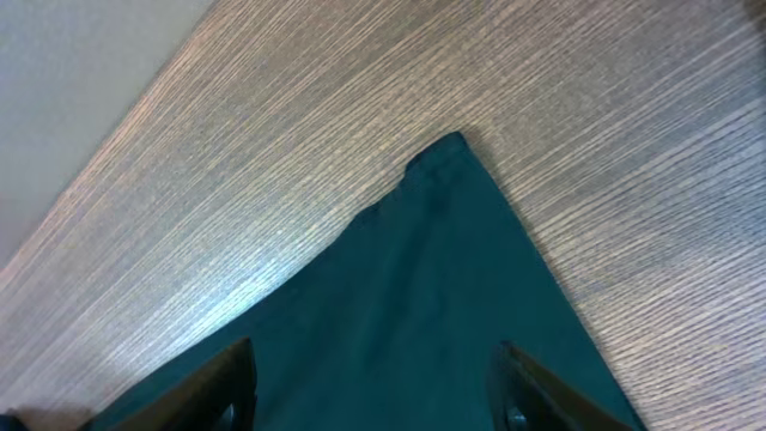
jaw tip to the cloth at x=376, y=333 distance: 130 millimetres
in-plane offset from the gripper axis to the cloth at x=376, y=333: left by 2 millimetres, down by 82 millimetres
